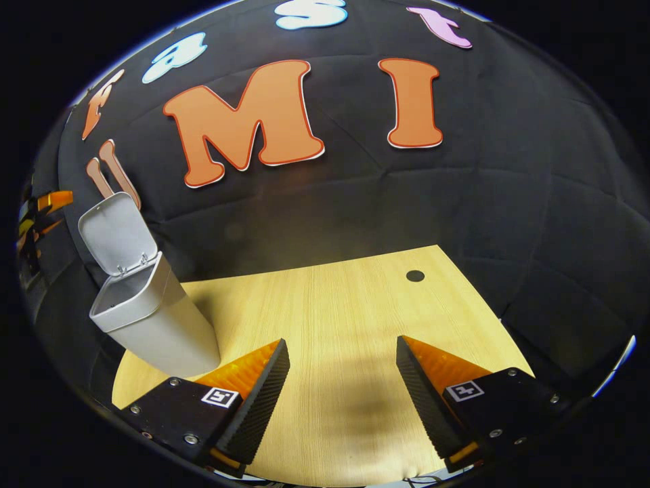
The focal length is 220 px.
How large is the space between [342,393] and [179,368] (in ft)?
1.255

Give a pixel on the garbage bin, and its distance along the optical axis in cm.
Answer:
(160, 325), 30.2 cm

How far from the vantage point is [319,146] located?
483 mm

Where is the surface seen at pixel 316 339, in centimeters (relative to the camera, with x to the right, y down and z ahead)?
(-2.2, 25.6, 47.3)

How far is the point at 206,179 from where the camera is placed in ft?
1.583

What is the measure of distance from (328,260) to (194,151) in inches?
21.79

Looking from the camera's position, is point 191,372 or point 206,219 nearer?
point 191,372

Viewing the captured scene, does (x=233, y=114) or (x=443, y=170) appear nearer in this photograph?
(x=233, y=114)

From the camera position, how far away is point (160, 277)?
334 mm

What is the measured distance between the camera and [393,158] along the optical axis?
517 millimetres

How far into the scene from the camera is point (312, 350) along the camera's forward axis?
0.445m

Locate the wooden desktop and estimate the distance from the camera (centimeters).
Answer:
(340, 305), 56.9 centimeters

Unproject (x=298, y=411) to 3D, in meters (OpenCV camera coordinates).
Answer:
(-0.055, 0.361, 0.297)

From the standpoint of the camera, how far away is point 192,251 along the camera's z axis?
0.625 m

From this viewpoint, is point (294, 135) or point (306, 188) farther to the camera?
point (306, 188)

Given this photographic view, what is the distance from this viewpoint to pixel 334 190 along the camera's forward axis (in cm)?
56.4

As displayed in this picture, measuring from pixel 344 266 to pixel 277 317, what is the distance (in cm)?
29.2

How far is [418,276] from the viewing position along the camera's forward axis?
602mm

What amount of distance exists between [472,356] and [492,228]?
1.867 ft
